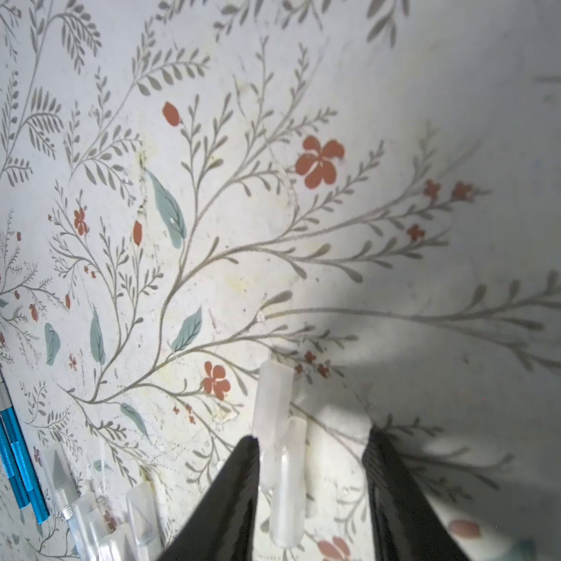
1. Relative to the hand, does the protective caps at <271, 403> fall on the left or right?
left
